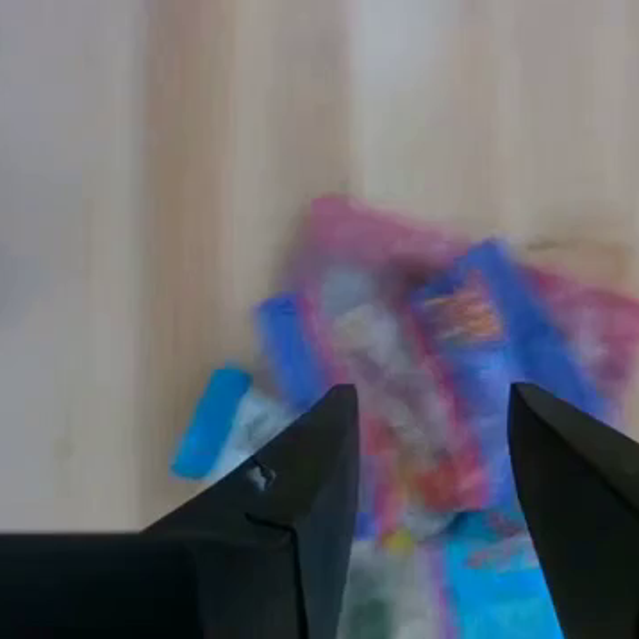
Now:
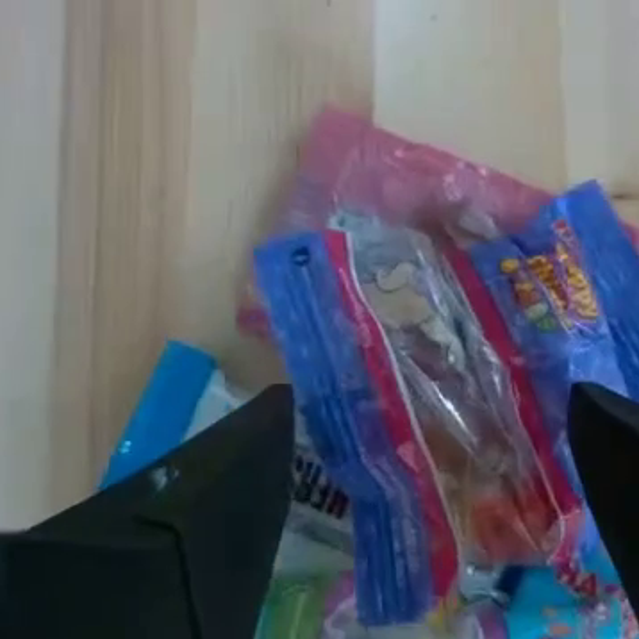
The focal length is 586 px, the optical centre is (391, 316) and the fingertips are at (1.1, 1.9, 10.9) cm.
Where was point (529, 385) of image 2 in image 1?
[448, 386]
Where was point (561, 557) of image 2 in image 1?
[473, 504]
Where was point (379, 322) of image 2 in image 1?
[336, 350]
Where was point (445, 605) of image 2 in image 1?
[397, 537]
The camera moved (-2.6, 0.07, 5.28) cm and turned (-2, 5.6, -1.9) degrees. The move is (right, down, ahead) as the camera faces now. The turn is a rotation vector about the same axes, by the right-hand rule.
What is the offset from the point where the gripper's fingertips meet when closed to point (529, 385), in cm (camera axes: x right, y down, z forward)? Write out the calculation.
Same point in image 1: (448, 386)
Lens distortion: small
Corrected for the turn = (448, 386) rotated by (2, -5.6, 1.9) degrees = (388, 366)
Disparity in x = 388 - 529 = -141 px
Pixels from centre = 388 - 391 = -3 px
Depth = (focal length * move right - pixels from centre * move ahead) / disparity = (586 * (-2.6) - (-3) * 5.28) / (-141) = (-1523.6 - (-15.84)) / (-141) = -1507.76 / (-141) = 10.7 cm
Right of the camera = (x - centre x) * depth / focal length = (529 - 391) * 10.7 / 586 = 2.5 cm
Down from the camera = (y - centre y) * depth / focal length = (385 - 316) * 10.7 / 586 = 1.3 cm
Offset = (right, down, depth) - fingertips = (2.5, 1.3, 10.7) - (1.1, 1.9, 10.9) = (1.4, -0.6, -0.2) cm
Between the fingers? yes
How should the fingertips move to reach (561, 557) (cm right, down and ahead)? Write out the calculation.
Same point in image 1: (473, 504)
Lens distortion: small
Corrected for the turn = (473, 504) rotated by (2, -5.6, 1.9) degrees = (409, 482)
Disparity in x = 409 - 561 = -152 px
Pixels from centre = 409 - 391 = 18 px
Depth = (focal length * move right - pixels from centre * move ahead) / disparity = (586 * (-2.6) - 18 * 5.28) / (-152) = (-1523.6 - 95.04) / (-152) = -1618.64 / (-152) = 10.6 cm
Right of the camera = (x - centre x) * depth / focal length = (561 - 391) * 10.6 / 586 = 3.1 cm
Down from the camera = (y - centre y) * depth / focal length = (557 - 316) * 10.6 / 586 = 4.4 cm
Offset = (right, down, depth) - fingertips = (3.1, 4.4, 10.6) - (1.1, 1.9, 10.9) = (2.0, 2.5, -0.3) cm
Between the fingers? no
